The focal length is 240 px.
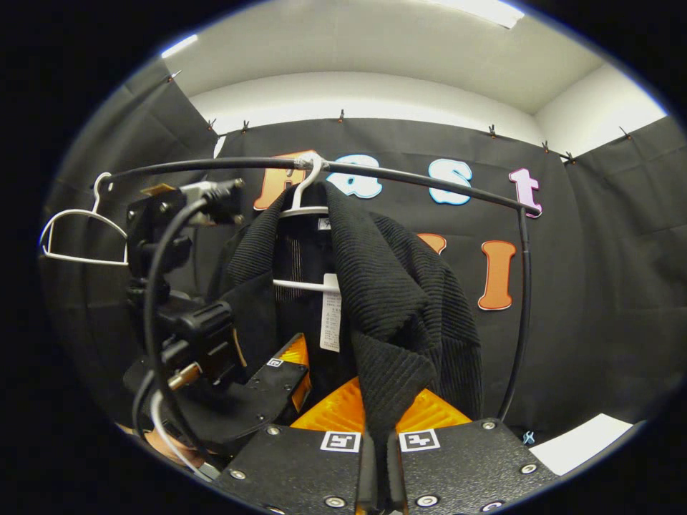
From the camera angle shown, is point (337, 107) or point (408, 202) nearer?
point (408, 202)

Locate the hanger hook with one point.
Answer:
[308, 179]

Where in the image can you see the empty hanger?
(79, 236)

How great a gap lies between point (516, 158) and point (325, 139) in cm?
94.5

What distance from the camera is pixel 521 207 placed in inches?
12.93

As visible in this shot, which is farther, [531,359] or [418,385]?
[531,359]

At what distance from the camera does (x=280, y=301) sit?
0.950ft

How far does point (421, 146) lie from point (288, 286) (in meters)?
0.947

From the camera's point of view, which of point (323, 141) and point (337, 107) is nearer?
point (323, 141)

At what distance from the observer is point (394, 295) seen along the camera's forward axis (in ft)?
0.470

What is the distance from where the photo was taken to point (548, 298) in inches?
25.93

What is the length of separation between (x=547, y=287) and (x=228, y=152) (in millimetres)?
1726

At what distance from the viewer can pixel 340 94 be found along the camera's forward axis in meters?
1.283

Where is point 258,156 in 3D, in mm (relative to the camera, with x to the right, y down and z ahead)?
(-453, -586, 1016)

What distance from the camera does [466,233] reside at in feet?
2.574

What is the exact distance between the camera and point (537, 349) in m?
0.632

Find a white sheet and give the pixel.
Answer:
[580,436]

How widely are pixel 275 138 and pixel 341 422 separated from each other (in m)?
1.291

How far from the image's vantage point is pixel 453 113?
3.775 feet

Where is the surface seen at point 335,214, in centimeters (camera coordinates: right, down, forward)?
(-0.8, -4.3, 20.1)
